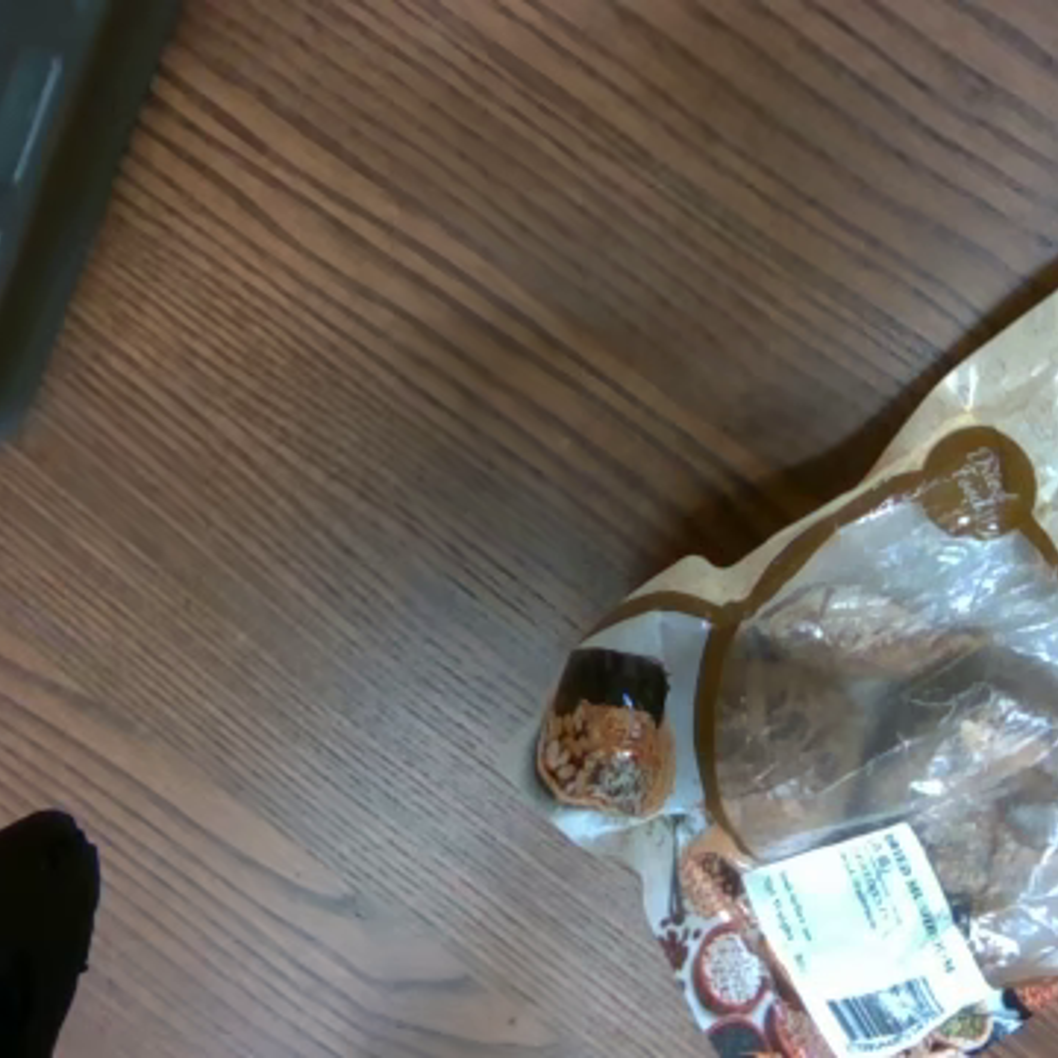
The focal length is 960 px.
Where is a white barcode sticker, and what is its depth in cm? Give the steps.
Pixel: (865, 938)
Endpoints: (791, 977), (945, 903)
Span in the image = √((945 − 791)² + (977 − 903)²) = 171 px
True span ≈ 3.8 cm
Depth = focal length × true span ÷ span in the image = 960 × 3.8 ÷ 171 = 21.3 cm
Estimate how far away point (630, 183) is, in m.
0.213
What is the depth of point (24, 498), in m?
0.262
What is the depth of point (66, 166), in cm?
21.2
